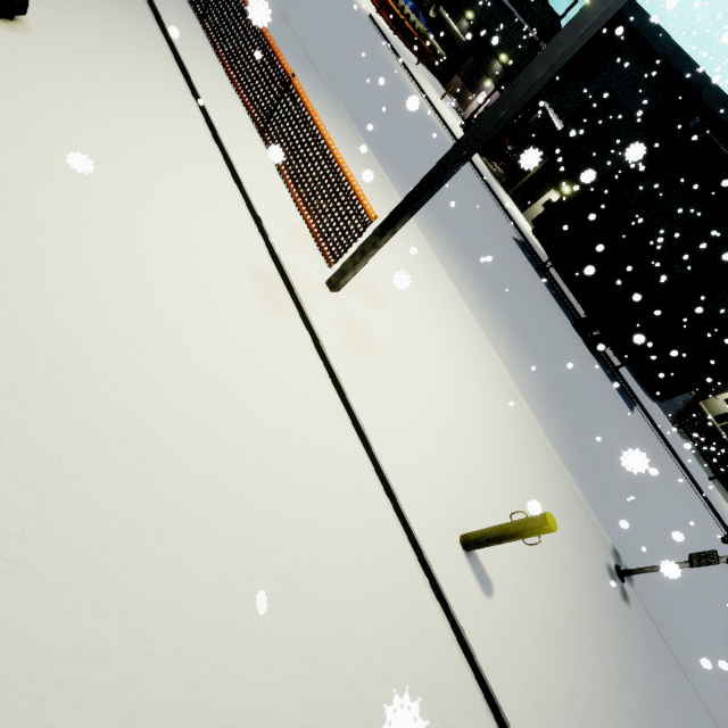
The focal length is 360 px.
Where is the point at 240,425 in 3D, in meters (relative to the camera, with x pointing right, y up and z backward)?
(-1.19, -0.60, -3.51)

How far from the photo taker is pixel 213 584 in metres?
2.72

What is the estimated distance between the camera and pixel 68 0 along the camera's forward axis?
503 centimetres

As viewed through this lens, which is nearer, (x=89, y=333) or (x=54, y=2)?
(x=89, y=333)

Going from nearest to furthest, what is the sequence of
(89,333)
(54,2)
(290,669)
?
(290,669) < (89,333) < (54,2)

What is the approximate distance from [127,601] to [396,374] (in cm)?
393

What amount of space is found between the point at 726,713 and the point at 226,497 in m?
11.9

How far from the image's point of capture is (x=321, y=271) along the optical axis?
5504 millimetres

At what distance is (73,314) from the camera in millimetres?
3018

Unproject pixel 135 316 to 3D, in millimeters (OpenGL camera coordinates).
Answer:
(-2113, 437, -3373)

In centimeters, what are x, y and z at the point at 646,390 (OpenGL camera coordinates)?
(1799, -170, -2317)

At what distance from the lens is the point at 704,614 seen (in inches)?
394

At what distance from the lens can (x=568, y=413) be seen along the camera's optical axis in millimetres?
10953

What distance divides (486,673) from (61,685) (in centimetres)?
371

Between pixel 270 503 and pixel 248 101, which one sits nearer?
pixel 270 503

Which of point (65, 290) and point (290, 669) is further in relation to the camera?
point (65, 290)

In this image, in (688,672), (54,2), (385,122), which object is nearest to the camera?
(54,2)

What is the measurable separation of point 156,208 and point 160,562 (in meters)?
3.68

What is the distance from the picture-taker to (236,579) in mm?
2836

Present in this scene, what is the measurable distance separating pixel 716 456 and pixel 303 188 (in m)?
33.7

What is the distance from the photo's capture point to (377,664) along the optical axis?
3.23 m

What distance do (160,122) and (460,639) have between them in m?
7.45

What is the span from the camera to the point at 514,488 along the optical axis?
6078 millimetres
